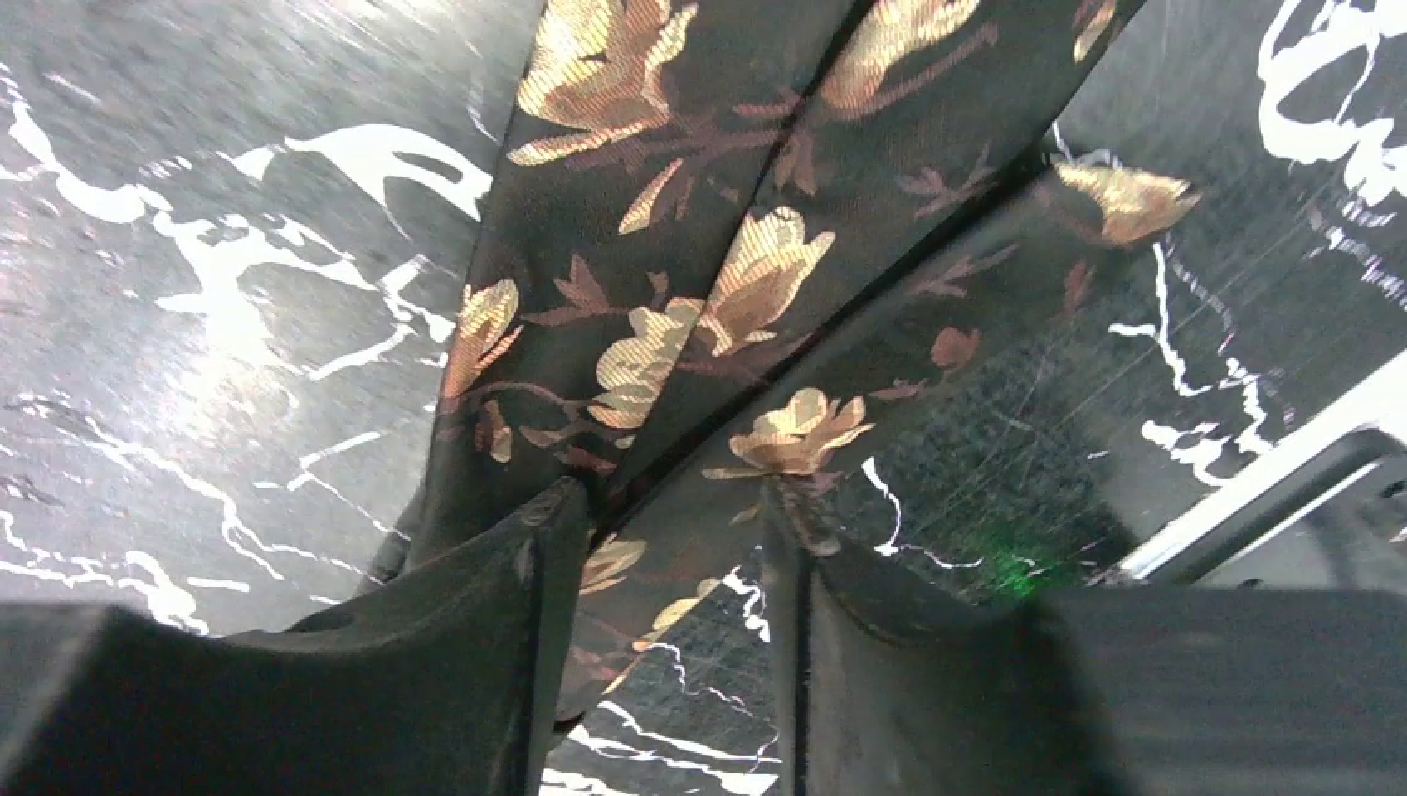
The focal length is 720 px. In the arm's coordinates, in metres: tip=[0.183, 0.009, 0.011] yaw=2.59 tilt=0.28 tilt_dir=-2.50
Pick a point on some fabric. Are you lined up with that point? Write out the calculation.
Fabric: pixel (793, 224)
Where the gripper would land: (666, 490)
Offset right in the picture ≈ 0.023 m
Offset up in the picture ≈ 0.056 m
Picture right, in the arm's axes = (cos(yaw), sin(yaw)) = (cos(2.59), sin(2.59)) = (-0.852, 0.524)
Picture up, in the arm's axes = (-sin(yaw), cos(yaw)) = (-0.524, -0.852)
Move = offset right × picture right + offset up × picture up = 0.023 × (-0.852, 0.524) + 0.056 × (-0.524, -0.852) = (-0.049, -0.036) m
Goal = tip + move = (0.183, 0.009) + (-0.049, -0.036) = (0.134, -0.027) m
Distance to move = √((-0.049)² + (-0.036)²) = 0.061 m
Lined up (within 0.02 m)? 0.061 ≥ 0.02, so no
